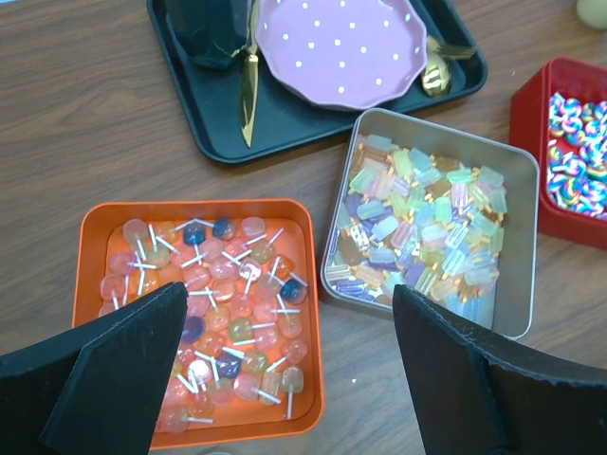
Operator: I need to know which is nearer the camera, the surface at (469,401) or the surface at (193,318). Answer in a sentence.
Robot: Comparing the surface at (469,401) and the surface at (193,318), the smaller distance from the camera belongs to the surface at (469,401).
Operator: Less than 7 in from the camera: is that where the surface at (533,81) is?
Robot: No.
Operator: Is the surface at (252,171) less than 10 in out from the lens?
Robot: No.
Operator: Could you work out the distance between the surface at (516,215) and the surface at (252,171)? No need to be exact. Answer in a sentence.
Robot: Measured point to point, the surface at (516,215) and the surface at (252,171) are 11 in apart.
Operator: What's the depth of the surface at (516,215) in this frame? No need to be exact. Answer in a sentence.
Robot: The z-distance from the camera to the surface at (516,215) is 15 in.
